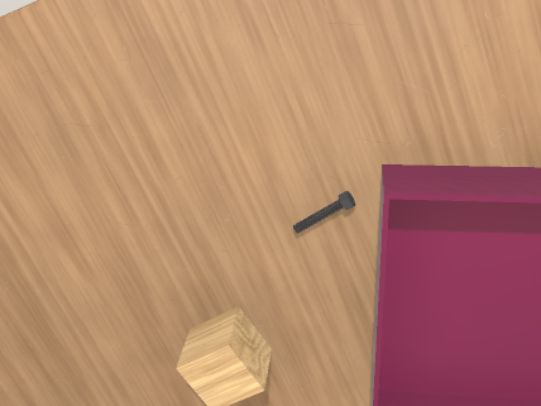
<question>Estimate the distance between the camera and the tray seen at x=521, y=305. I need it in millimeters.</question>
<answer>417 mm</answer>
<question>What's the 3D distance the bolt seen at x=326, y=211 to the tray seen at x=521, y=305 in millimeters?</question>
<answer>131 mm</answer>
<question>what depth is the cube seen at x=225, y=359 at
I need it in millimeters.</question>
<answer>416 mm</answer>
